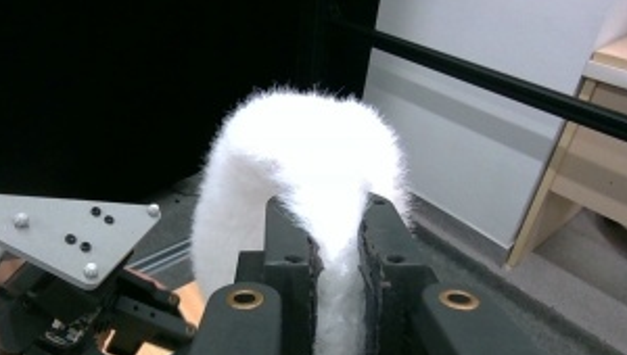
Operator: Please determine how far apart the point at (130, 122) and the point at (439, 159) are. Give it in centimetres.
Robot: It comes to 106.0 centimetres.
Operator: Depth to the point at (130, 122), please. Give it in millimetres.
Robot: Looks like 1479 millimetres.
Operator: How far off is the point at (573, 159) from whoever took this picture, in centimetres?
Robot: Somewhere near 130.5 centimetres.
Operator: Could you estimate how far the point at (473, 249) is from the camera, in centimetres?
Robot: I'd estimate 159.6 centimetres.
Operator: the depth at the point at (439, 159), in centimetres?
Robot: Roughly 161.5 centimetres.
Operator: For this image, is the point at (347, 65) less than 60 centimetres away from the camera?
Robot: no
